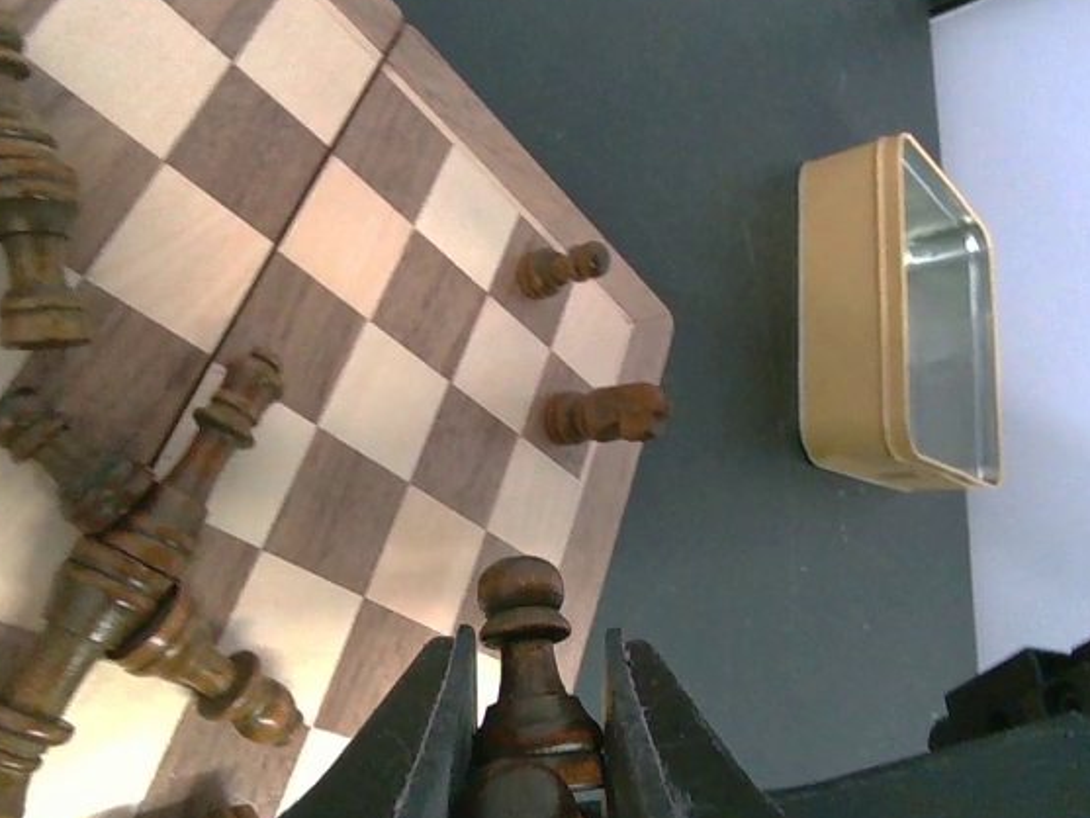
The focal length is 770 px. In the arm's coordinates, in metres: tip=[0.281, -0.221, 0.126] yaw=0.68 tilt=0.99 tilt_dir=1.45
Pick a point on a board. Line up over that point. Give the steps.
Board: at (302, 188)
Spot straight below the gripper: (214, 626)
Error right in the image ≈ 0.011 m
Error up in the image ≈ 0.099 m
Image right, in the arm's axes = (cos(yaw), sin(yaw)) = (cos(0.68), sin(0.68)) = (0.778, 0.629)
Image up, in the arm's axes = (-sin(yaw), cos(yaw)) = (-0.629, 0.778)
Move = error right × image right + error up × image up = 0.011 × (0.778, 0.629) + 0.099 × (-0.629, 0.778) = (-0.054, 0.084) m
New position = tip + move = (0.281, -0.221) + (-0.054, 0.084) = (0.227, -0.137) m
Length of the move = √((-0.054)² + 0.084²) = 0.100 m
Lined up before the move (within 0.02 m)? 0.100 ≥ 0.02, so no
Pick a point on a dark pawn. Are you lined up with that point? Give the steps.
Dark pawn: at (545, 271)
Spot straight below the gripper: (214, 626)
Error right in the image ≈ 0.086 m
Error up in the image ≈ 0.097 m
Image right, in the arm's axes = (cos(yaw), sin(yaw)) = (cos(0.68), sin(0.68)) = (0.778, 0.629)
Image up, in the arm's axes = (-sin(yaw), cos(yaw)) = (-0.629, 0.778)
Move = error right × image right + error up × image up = 0.086 × (0.778, 0.629) + 0.097 × (-0.629, 0.778) = (0.006, 0.130) m
New position = tip + move = (0.281, -0.221) + (0.006, 0.130) = (0.287, -0.091) m
Length of the move = √(0.006² + 0.130²) = 0.130 m
Lined up (within 0.02 m)? 0.130 ≥ 0.02, so no
